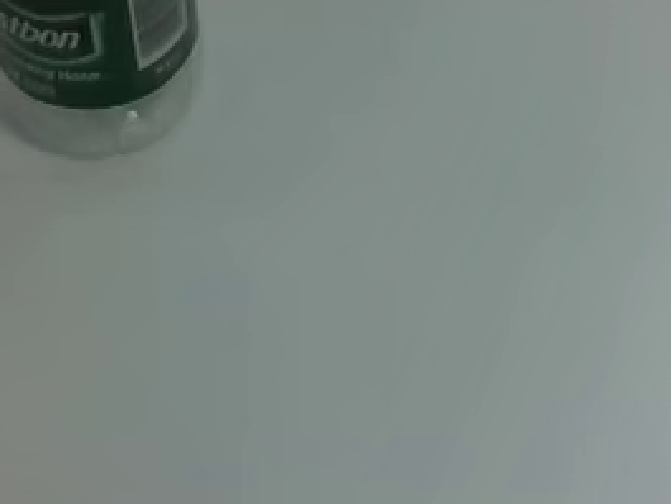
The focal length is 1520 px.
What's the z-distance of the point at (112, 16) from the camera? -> approximately 39.8 cm
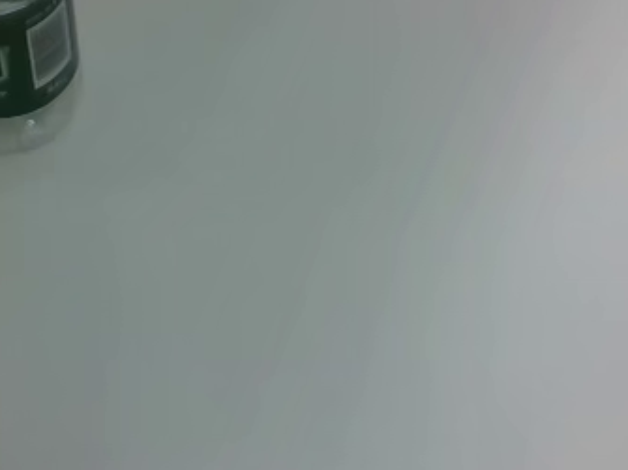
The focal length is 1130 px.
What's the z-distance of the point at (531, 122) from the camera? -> approximately 47.6 cm
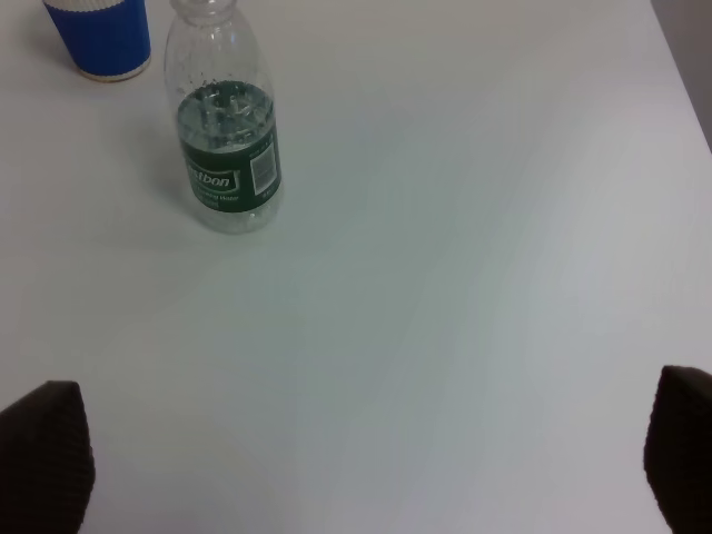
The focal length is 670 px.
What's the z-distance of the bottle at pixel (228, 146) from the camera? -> approximately 38.0 cm
